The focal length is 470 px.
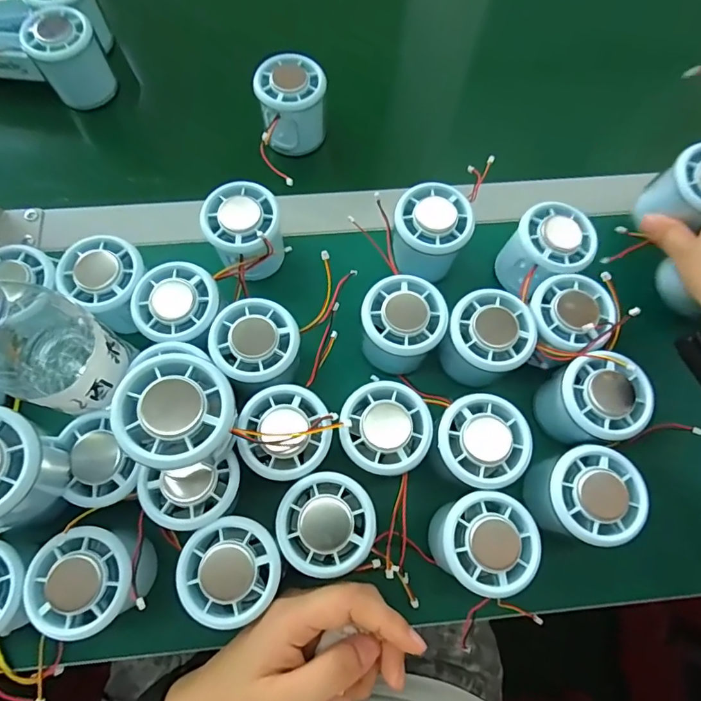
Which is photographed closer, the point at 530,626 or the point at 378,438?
the point at 378,438

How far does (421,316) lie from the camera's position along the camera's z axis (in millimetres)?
313

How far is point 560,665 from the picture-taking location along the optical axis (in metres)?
0.769

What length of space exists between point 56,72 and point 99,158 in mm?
99

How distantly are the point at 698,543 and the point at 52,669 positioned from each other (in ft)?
1.414

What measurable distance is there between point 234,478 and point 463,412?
146 millimetres

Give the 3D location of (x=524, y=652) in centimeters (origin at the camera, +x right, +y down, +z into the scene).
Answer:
(28.6, 49.7, 77.3)

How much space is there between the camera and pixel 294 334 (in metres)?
0.309

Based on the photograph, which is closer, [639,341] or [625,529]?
[625,529]

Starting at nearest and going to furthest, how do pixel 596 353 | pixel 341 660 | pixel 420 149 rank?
1. pixel 341 660
2. pixel 596 353
3. pixel 420 149

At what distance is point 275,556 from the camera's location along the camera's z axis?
268 millimetres

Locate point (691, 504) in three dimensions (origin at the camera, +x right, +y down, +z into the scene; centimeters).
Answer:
(23.7, 10.7, 32.8)

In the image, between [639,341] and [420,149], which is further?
[420,149]

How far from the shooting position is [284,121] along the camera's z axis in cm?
39.6

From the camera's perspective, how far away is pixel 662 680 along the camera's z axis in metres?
0.831

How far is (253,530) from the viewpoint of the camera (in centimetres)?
27.2

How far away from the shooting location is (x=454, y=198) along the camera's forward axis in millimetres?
345

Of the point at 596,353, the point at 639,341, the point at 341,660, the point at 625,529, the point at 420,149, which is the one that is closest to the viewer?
the point at 341,660

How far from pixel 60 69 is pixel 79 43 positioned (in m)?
0.029

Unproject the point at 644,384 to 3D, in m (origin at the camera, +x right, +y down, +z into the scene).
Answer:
(0.190, 0.022, 0.304)

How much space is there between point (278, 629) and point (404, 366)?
190mm

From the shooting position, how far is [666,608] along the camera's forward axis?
84.7 centimetres

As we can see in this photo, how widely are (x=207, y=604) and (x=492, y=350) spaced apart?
0.227 meters
